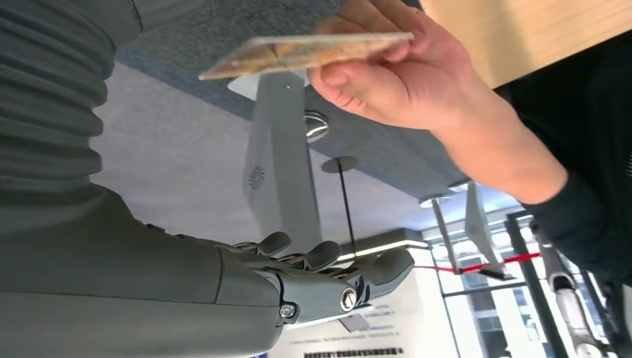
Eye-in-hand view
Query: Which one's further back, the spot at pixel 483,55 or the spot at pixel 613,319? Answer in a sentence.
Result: The spot at pixel 613,319 sits farther back.
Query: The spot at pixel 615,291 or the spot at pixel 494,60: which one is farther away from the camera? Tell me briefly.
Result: Probably the spot at pixel 615,291.
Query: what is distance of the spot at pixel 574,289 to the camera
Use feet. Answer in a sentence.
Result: It's 4.8ft away.
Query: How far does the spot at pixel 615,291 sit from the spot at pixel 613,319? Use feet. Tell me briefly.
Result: Around 0.4ft, point to point.
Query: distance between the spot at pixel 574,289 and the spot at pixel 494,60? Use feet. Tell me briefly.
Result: Straight line: 5.1ft.
